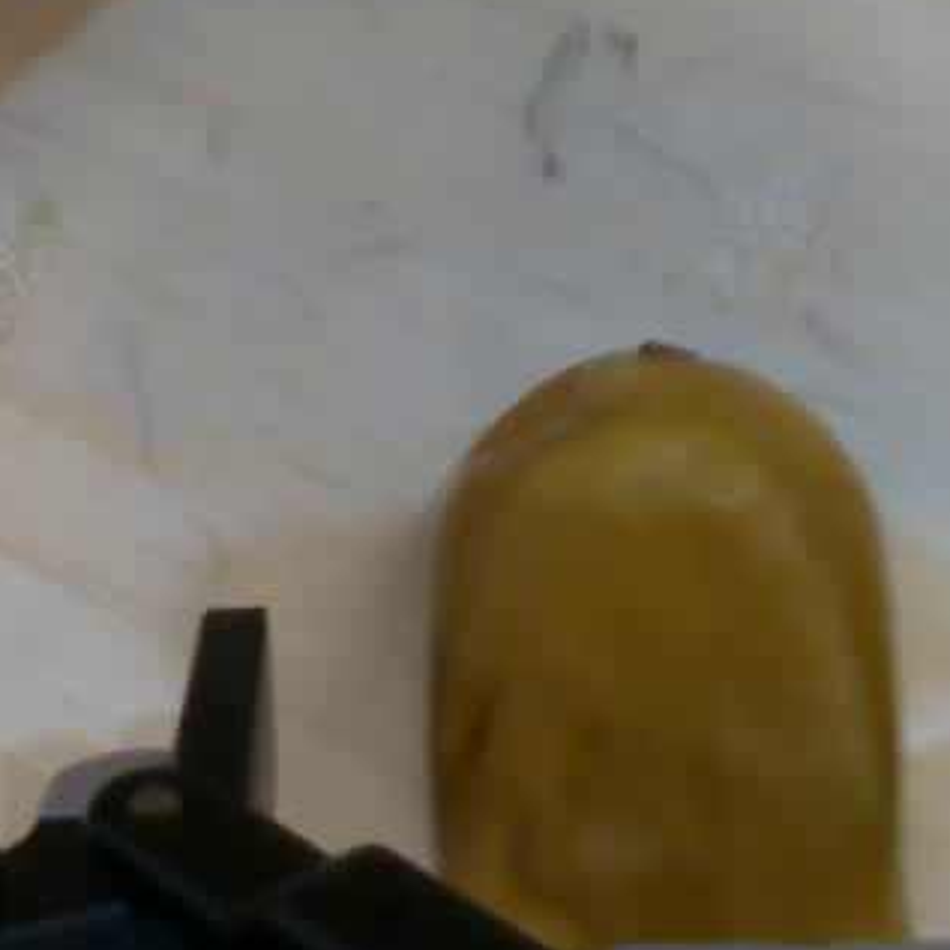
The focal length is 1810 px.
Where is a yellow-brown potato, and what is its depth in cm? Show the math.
Position in the image: (669, 732)
Edge pixels: (436, 664), (887, 636)
Span in the image = sqrt((887 - 436)^2 + (664 - 636)^2) = 452 px
Physical span: about 4.9 cm
Depth = focal length * physical span / span in the image = 1810 * 4.9 / 452 = 19.6 cm
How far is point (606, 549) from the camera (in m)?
0.189
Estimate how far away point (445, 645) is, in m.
0.195
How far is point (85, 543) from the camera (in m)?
0.255
